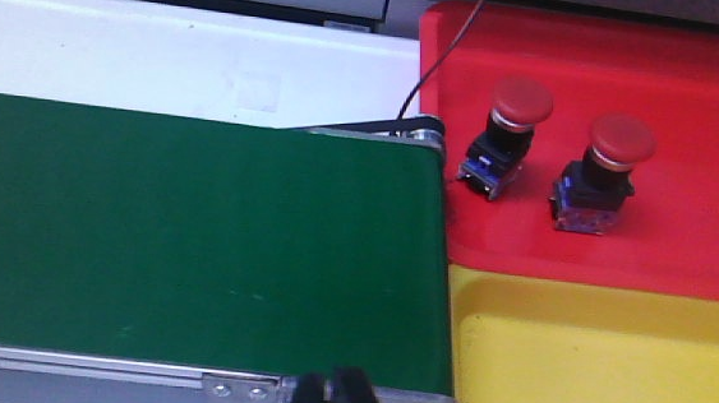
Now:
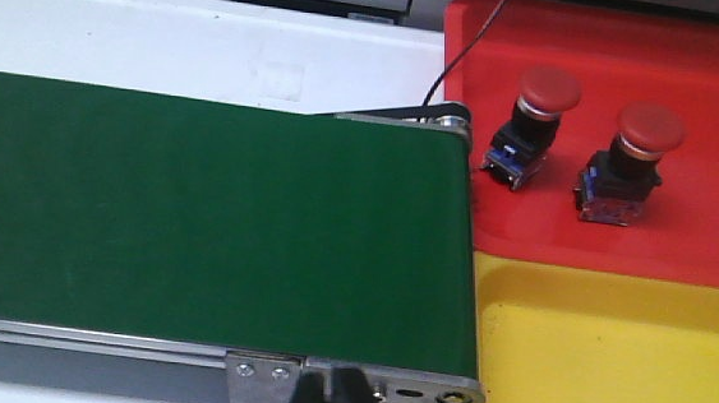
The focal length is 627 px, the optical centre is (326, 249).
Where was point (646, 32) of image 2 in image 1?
[619, 39]
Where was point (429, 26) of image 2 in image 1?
[405, 33]
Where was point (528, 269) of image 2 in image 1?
[504, 281]
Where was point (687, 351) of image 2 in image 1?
[661, 358]
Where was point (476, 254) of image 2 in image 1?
[453, 268]
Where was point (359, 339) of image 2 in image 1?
[336, 359]
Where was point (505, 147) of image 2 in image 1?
[480, 158]
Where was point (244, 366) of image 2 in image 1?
[221, 387]
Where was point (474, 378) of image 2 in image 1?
[450, 395]
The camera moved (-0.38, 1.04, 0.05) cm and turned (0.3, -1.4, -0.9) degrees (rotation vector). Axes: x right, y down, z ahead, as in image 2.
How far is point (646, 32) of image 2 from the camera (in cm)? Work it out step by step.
Same point in image 1: (619, 39)
Lens distortion: small
Corrected for the turn = (619, 39) rotated by (-0.3, 1.4, 0.9) degrees = (641, 45)
Disparity in y = 45 - 32 = 13 px
Pixels from centre = 45 - 249 = -204 px
Depth = (focal length · move down - pixels from centre · move ahead) / disparity = (627 · 1.04 - (-204) · 0.05) / 13 = (652.08 - (-10.2)) / 13 = 662.28 / 13 = 50.9 cm
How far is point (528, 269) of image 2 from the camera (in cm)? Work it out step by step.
Same point in image 1: (504, 281)
Lens distortion: small
Corrected for the turn = (504, 281) rotated by (-0.3, 1.4, 0.9) degrees = (520, 287)
Disparity in y = 287 - 269 = 18 px
Pixels from centre = 287 - 249 = 38 px
Depth = (focal length · move down - pixels from centre · move ahead) / disparity = (627 · 1.04 - 38 · 0.05) / 18 = (652.08 - 1.9) / 18 = 650.18 / 18 = 36.1 cm
